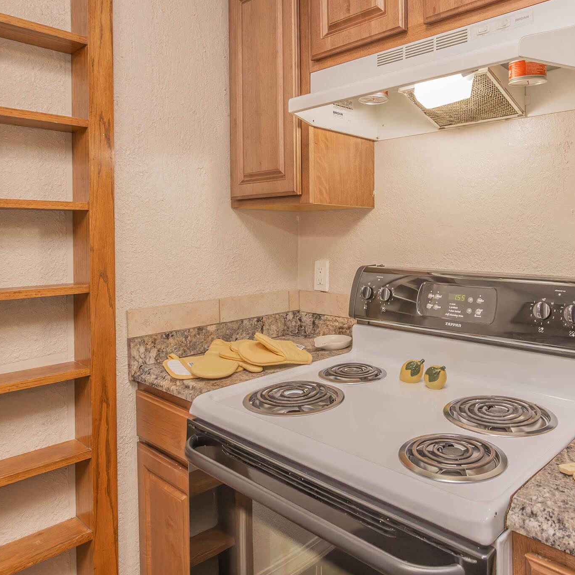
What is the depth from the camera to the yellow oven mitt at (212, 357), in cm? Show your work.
Edges: (190, 372), (230, 350)
Real size across the line of sight: about 13.6 cm
Size in the image = sqrt((230 - 190)^2 + (372 - 350)^2) = 46 px
Focal length: about 490 px
Distance from the camera = focal length * real size / size in the image = 490 * 13.6 / 46 = 144.9 cm
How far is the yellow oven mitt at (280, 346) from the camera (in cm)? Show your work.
Edges: (256, 333), (308, 364)
Real size across the line of sight: about 19.4 cm
Size in the image = sqrt((308 - 256)^2 + (364 - 333)^2) = 61 px
Distance from the camera = focal length * real size / size in the image = 490 * 19.4 / 61 = 155.8 cm
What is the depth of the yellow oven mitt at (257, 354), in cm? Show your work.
Edges: (229, 342), (285, 359)
Real size across the line of sight: about 18.3 cm
Size in the image = sqrt((285 - 229)^2 + (359 - 342)^2) = 59 px
Distance from the camera = focal length * real size / size in the image = 490 * 18.3 / 59 = 152.0 cm
